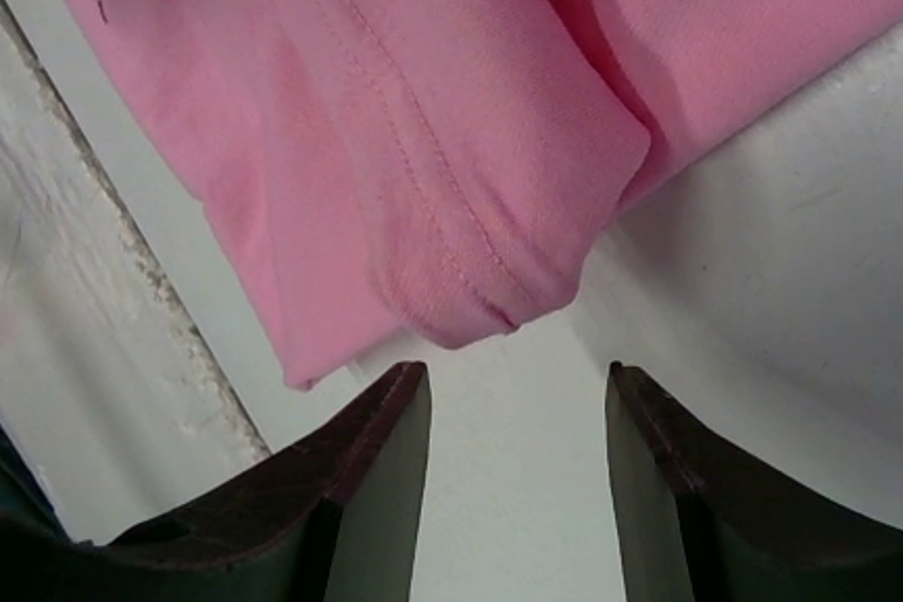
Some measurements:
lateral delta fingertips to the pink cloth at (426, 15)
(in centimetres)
left: 1.5 centimeters

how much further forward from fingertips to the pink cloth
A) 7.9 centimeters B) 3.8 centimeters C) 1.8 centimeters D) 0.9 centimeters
B) 3.8 centimeters

